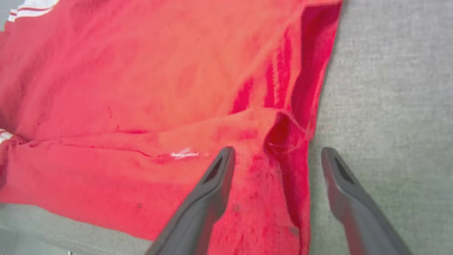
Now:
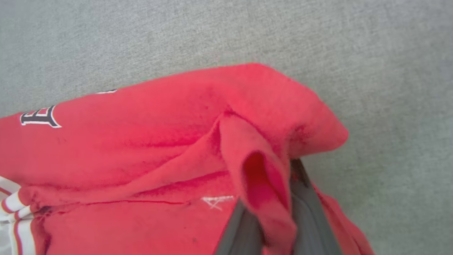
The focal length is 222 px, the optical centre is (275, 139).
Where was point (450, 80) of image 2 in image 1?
out of view
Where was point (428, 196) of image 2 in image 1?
out of view
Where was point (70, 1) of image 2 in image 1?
out of view
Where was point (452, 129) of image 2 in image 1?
out of view
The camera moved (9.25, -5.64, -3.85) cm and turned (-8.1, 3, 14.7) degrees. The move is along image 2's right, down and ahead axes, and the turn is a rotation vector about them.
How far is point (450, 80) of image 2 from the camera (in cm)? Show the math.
Match in image 1: out of view, so can't triangulate
Depth ≈ 12.6 cm
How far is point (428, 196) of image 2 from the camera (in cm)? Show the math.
Match in image 1: out of view, so can't triangulate
Depth ≈ 13.1 cm
